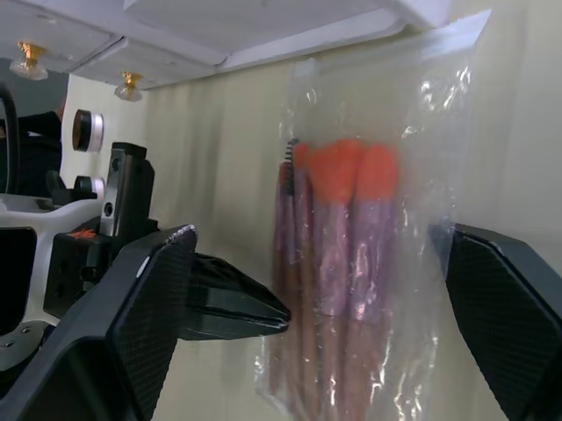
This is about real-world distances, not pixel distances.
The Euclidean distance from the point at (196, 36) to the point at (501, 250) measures 0.148m.
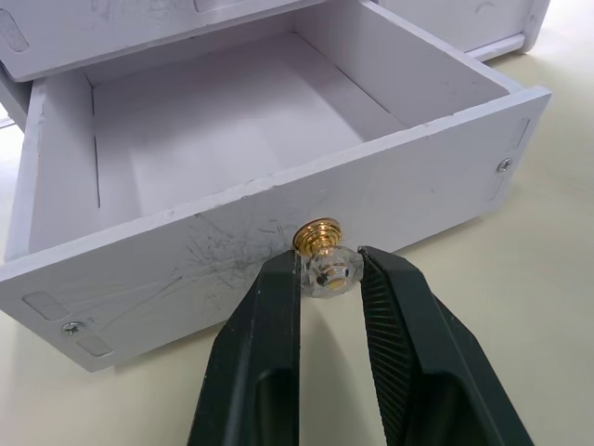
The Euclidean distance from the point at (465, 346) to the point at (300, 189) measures 0.046m.
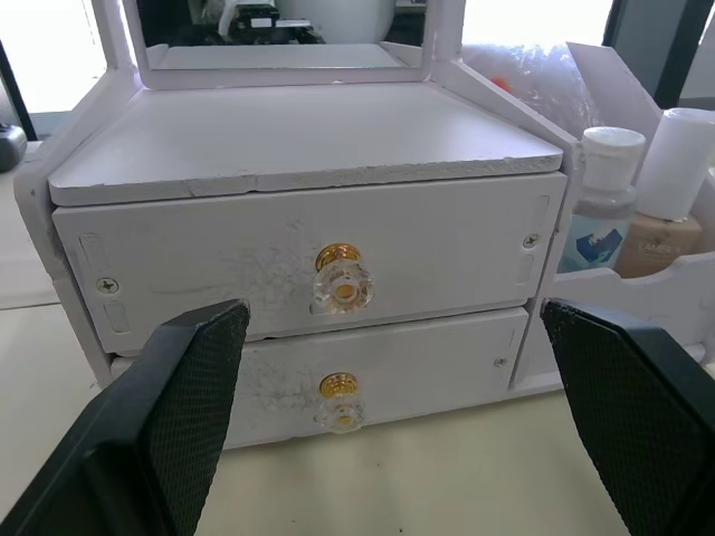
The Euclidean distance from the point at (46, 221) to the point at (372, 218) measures 0.089m.
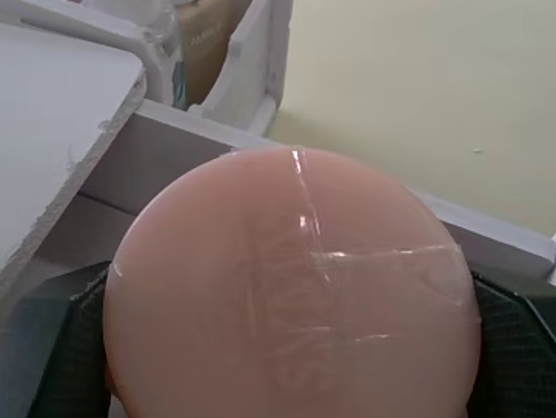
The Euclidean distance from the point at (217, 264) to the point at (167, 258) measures 0.008m.
